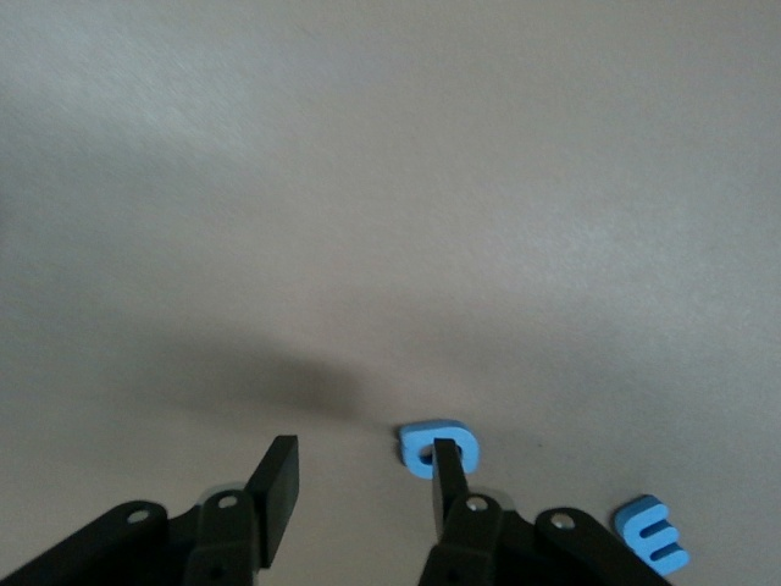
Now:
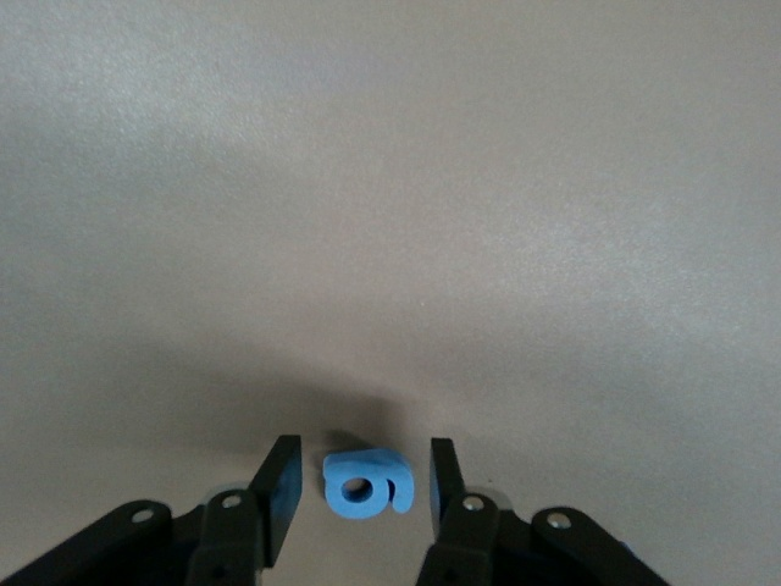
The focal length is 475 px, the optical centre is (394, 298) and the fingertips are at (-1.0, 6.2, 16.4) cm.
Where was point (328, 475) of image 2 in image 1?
[407, 442]
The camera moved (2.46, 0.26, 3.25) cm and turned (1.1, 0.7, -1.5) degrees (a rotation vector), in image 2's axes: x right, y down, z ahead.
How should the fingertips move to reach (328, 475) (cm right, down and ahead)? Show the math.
In image 1: (407, 442)
Lens distortion: small
Without the rotation = (407, 442) rotated by (-1.1, -0.7, 1.5) degrees = (397, 452)
Parallax in x = 397 - 328 = 69 px
Pixels from centre = 397 - 394 = 3 px
Depth = (focal length × move right - pixels from centre × move ahead) / parallax = (475 × 2.46 - 3 × 3.25) / 69 = (1168.5 - 9.75) / 69 = 1158.75 / 69 = 16.8 cm
Right of the camera = (x - centre x) × depth / focal length = (328 - 394) × 16.8 / 475 = -2.3 cm
Down from the camera = (y - centre y) × depth / focal length = (475 - 298) × 16.8 / 475 = 6.3 cm
Offset = (right, down, depth) - fingertips = (-2.3, 6.3, 16.8) - (-1.0, 6.2, 16.4) = (-1.3, 0.1, 0.4) cm
Between the fingers? yes
